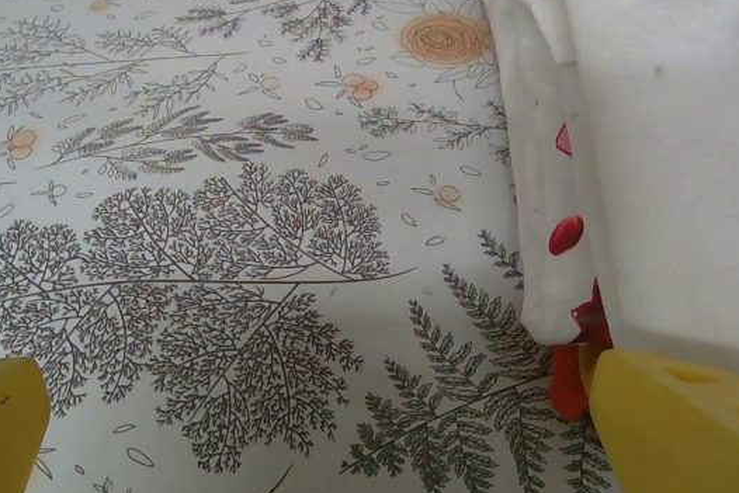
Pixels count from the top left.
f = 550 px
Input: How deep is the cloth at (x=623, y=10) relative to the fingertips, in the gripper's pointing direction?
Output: approximately 7.4 centimetres
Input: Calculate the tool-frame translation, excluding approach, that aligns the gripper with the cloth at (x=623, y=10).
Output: right 7.9 centimetres / up 5.0 centimetres
